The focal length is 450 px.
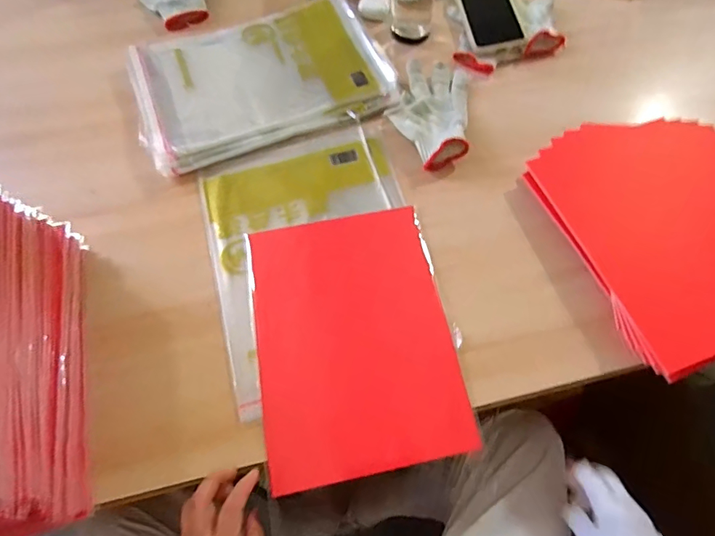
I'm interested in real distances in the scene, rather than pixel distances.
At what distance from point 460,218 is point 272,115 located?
30.3 cm

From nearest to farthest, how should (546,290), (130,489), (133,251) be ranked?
(130,489)
(546,290)
(133,251)

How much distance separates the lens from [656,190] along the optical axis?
1.800ft

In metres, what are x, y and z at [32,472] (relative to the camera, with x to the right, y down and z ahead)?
(-0.260, 0.165, 0.384)

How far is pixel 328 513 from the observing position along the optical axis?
2.859 ft

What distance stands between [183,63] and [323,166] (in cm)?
28.0

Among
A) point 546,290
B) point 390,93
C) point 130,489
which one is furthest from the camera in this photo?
point 390,93

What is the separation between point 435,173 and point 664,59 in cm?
43.9

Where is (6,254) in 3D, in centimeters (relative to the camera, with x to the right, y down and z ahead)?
(-32.7, -1.2, 45.3)

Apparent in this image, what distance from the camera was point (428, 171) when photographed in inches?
23.82

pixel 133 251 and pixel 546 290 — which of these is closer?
pixel 546 290

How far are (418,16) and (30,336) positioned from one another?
0.649m

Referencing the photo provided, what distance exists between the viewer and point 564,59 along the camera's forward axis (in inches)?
27.14

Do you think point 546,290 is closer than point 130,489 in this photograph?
No

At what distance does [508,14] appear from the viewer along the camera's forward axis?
2.313ft

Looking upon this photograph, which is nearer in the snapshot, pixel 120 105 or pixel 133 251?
pixel 133 251

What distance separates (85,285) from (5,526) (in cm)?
25.4

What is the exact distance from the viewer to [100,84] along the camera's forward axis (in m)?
0.687

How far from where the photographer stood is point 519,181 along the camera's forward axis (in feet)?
1.892

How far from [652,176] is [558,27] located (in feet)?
1.049

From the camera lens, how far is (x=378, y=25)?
0.741 metres

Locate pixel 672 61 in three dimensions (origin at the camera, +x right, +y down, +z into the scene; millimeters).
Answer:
(499, -327, 685)

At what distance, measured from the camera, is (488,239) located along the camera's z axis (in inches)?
21.49
